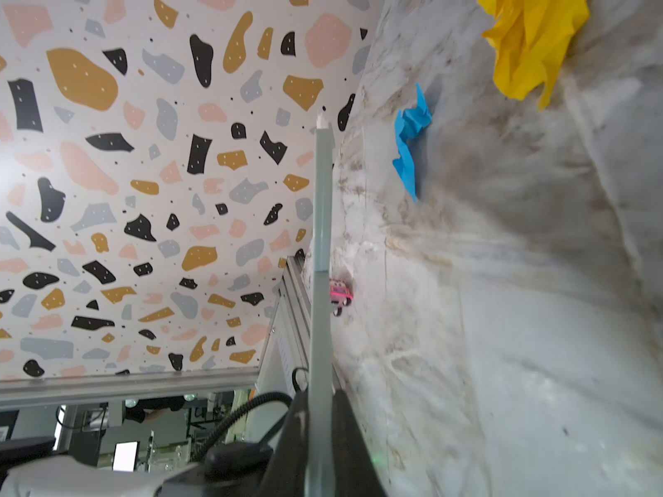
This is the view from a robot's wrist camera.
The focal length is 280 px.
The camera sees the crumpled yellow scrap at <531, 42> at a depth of 0.15 m.
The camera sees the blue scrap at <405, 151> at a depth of 0.22 m.
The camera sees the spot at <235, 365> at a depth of 0.61 m.
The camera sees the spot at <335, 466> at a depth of 0.07 m.
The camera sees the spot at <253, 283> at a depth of 0.52 m.
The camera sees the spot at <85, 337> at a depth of 0.47 m.
